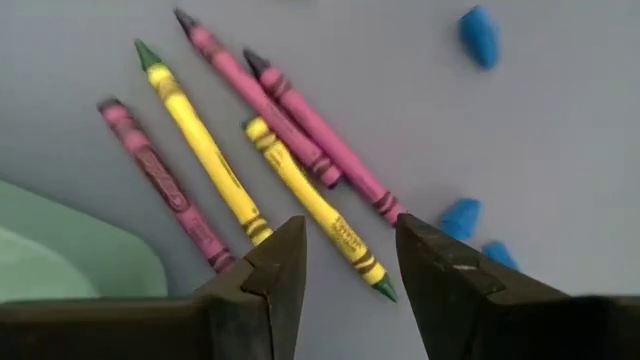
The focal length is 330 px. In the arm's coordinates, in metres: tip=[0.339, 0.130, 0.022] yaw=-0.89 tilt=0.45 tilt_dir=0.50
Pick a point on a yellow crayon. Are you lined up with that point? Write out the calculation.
Yellow crayon: at (315, 208)
Spot straight below the gripper: (343, 230)
Error right in the image: about -0.011 m
Error up in the image: about 0.009 m
Image right, in the arm's axes = (cos(yaw), sin(yaw)) = (cos(-0.89), sin(-0.89)) = (0.629, -0.777)
Image up, in the arm's axes = (-sin(yaw), cos(yaw)) = (0.777, 0.629)
Move = error right * image right + error up * image up = -0.011 * (0.629, -0.777) + 0.009 * (0.777, 0.629) = (0.000, 0.014) m
Goal = tip + move = (0.339, 0.130) + (0.000, 0.014) = (0.339, 0.144) m
Length of the move = sqrt(0.000^2 + 0.014^2) = 0.014 m
Lined up (within 0.02 m)? 0.014 < 0.02, so yes
